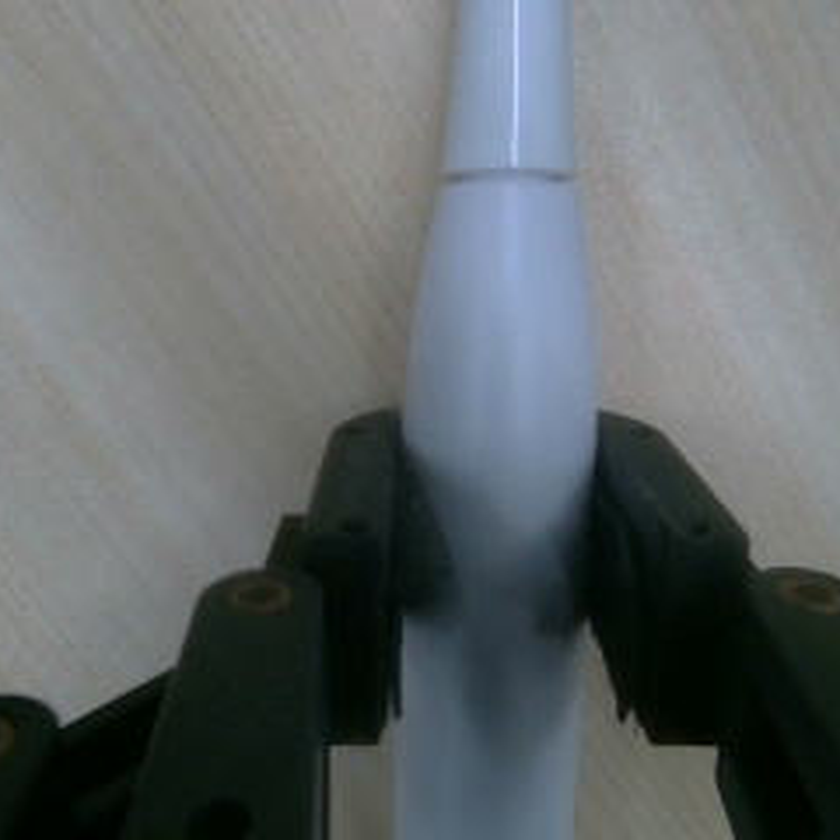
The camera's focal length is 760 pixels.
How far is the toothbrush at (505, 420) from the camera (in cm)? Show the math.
True size ≈ 2.1 cm
Opposite edges: (403, 418), (592, 422)
Size in the image = √((592 − 403)² + (422 − 418)²) = 189 px
Distance = focal length × true size / size in the image = 760 × 2.1 / 189 = 8.4 cm
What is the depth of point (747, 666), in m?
0.067
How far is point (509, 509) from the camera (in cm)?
8.0
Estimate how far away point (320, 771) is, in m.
0.050
